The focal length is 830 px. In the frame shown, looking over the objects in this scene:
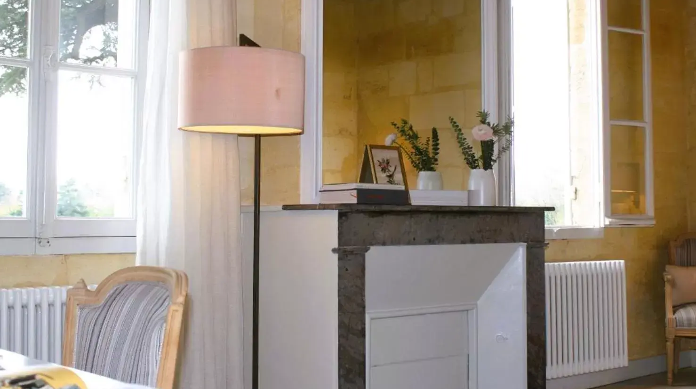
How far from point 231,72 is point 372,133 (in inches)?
36.8

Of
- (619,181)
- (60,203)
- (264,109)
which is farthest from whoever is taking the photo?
(619,181)

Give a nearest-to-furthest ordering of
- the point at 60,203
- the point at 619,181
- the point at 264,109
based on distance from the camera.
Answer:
the point at 264,109, the point at 60,203, the point at 619,181

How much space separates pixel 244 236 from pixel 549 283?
6.46ft

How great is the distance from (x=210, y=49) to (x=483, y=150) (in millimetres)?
1516

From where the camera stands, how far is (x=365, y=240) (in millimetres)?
2984

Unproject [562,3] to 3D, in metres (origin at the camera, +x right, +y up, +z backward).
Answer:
(1.30, 1.16, -5.00)

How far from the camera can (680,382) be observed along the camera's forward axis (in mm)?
4949

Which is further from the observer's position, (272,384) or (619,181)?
(619,181)

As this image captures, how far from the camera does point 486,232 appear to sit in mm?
3419

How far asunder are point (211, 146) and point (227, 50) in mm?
558

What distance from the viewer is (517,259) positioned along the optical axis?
3.57 metres

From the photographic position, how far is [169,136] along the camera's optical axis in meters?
3.07

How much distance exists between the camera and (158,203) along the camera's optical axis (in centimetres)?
310

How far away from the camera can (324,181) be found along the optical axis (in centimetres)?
335

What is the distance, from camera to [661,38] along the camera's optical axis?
17.8ft

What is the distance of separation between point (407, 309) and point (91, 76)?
1536 millimetres

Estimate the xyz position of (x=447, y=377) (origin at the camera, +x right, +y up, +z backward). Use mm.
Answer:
(423, -775, -3541)

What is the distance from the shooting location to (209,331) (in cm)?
308

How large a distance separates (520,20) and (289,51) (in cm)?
250

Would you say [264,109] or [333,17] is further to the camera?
[333,17]

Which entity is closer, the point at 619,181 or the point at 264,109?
the point at 264,109

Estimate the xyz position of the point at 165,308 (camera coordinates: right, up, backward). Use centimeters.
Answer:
(-40, -25, -184)
